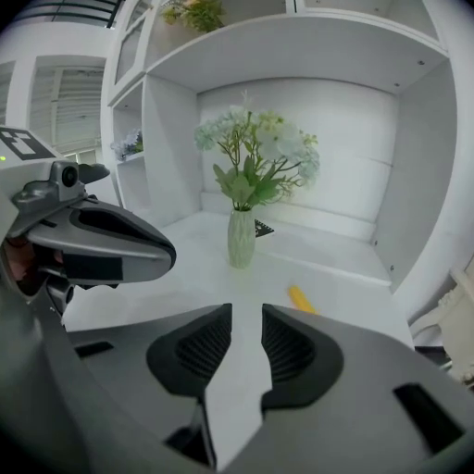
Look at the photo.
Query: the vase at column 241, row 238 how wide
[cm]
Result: 4.9 cm
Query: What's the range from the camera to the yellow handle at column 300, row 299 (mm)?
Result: 216 mm
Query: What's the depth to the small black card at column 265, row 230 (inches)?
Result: 15.8 in
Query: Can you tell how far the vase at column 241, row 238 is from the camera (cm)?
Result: 24.7 cm
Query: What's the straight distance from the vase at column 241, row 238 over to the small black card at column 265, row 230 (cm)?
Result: 16.8 cm
